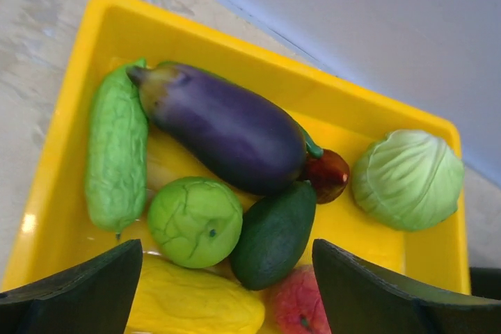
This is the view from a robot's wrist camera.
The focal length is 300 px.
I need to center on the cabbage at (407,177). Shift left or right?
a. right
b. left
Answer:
a.
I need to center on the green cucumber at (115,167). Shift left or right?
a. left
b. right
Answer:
a.
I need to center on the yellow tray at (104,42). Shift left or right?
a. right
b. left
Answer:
b.
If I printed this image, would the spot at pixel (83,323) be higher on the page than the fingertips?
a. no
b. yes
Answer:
a.
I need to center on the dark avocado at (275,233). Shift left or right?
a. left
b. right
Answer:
b.
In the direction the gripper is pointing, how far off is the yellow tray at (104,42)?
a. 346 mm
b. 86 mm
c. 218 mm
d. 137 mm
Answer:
d.
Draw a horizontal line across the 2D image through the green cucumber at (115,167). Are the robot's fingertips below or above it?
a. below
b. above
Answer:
a.
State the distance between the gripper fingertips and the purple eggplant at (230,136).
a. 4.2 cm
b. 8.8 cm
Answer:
b.
